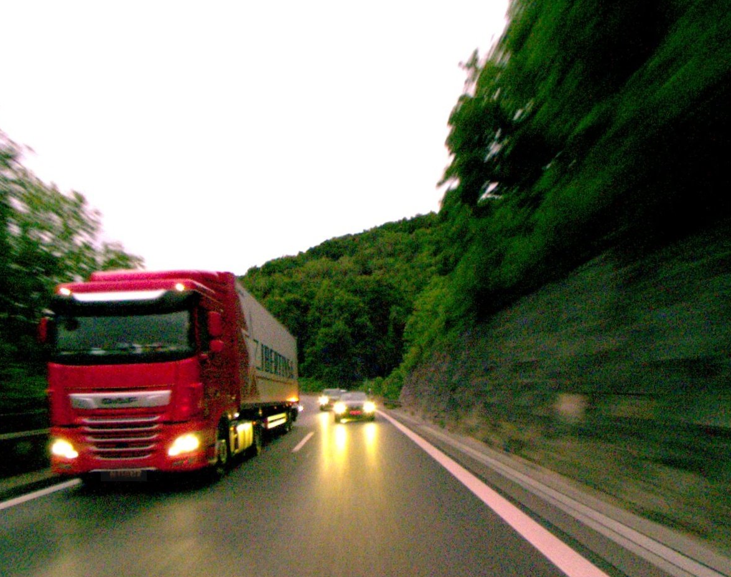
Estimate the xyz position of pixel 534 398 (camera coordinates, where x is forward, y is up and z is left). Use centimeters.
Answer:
(1120, -221, -337)

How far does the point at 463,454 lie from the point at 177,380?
7.24 metres

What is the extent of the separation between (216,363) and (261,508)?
313 cm

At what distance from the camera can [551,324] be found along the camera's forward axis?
39.8 ft

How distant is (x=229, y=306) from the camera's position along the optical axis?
11717 millimetres

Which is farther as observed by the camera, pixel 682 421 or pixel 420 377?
pixel 420 377

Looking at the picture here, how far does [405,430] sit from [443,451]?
6.63 meters

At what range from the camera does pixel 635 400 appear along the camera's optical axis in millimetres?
7138

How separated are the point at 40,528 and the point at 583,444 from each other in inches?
298

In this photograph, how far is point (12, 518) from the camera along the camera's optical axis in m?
7.47

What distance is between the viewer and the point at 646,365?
728 cm

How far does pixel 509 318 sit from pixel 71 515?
1209cm

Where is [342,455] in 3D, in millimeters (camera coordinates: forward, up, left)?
(13322, -4072, 569)

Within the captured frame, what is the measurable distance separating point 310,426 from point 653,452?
63.5ft

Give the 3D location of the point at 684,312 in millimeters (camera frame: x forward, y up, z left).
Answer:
(6897, -314, -3808)

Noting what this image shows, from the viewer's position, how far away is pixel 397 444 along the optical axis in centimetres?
1521

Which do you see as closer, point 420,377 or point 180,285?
point 180,285

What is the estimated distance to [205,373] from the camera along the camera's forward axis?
9070 millimetres

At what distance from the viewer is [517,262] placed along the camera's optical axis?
1653 centimetres

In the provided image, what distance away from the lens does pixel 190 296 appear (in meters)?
9.07

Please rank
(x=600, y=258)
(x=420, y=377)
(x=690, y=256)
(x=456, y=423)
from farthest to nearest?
(x=420, y=377) > (x=456, y=423) > (x=600, y=258) > (x=690, y=256)

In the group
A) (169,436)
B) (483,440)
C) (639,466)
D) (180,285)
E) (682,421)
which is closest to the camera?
(682,421)
